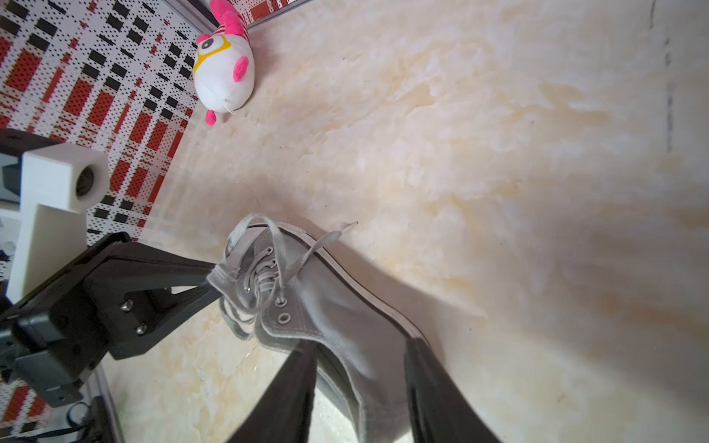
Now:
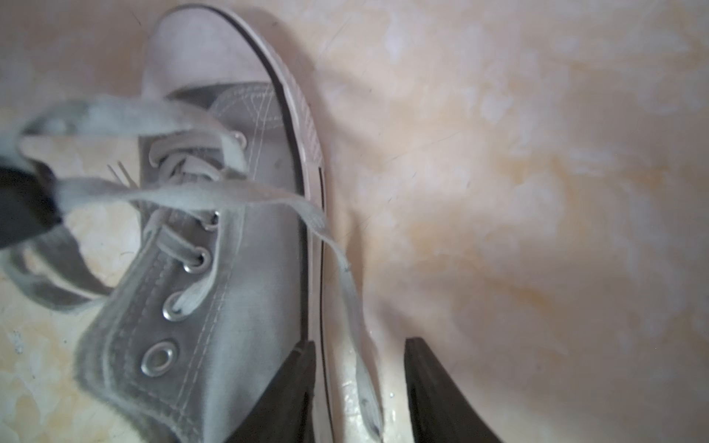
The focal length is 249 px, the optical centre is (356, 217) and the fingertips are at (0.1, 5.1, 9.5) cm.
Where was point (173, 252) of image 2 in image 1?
[266, 288]
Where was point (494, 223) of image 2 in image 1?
[426, 243]
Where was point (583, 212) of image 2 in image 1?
[476, 221]
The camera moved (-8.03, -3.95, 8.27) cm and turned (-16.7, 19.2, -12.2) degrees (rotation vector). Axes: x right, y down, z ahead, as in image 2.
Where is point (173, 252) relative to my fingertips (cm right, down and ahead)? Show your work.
In image 1: (266, 288)
Lens distortion: small, but non-square pixels can throw off triangulation
Depth by eye ~ 9.2 cm
Right of the camera = (x - centre x) * depth / focal length = (173 - 356) * 9.2 / 249 = -6.8 cm
Down from the camera = (y - centre y) * depth / focal length = (252 - 217) * 9.2 / 249 = 1.3 cm
From the fingertips = (right, down, depth) - fingertips = (-6.8, 1.3, 9.2) - (0.1, 5.1, 9.5) = (-6.9, -3.8, -0.3) cm
Between the fingers? no
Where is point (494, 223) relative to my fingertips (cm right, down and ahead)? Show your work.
In image 1: (426, 243)
Lens distortion: small
With the camera's turn undone = (426, 243) rotated by (16.7, -19.2, 12.2) degrees = (342, 175)
Parallax in x = 342 - 494 = -152 px
Pixels from centre = 342 - 356 = -14 px
Depth = (focal length * move right - pixels from centre * move ahead) / parallax = (249 * (-8.03) - (-14) * 8.27) / (-152) = (-1999.47 - (-115.78)) / (-152) = -1883.69 / (-152) = 12.4 cm
Right of the camera = (x - centre x) * depth / focal length = (494 - 356) * 12.4 / 249 = 6.9 cm
Down from the camera = (y - centre y) * depth / focal length = (223 - 217) * 12.4 / 249 = 0.3 cm
From the fingertips = (right, down, depth) - fingertips = (6.9, 0.3, 12.4) - (0.1, 5.1, 9.5) = (6.8, -4.8, 2.9) cm
Between the fingers? no
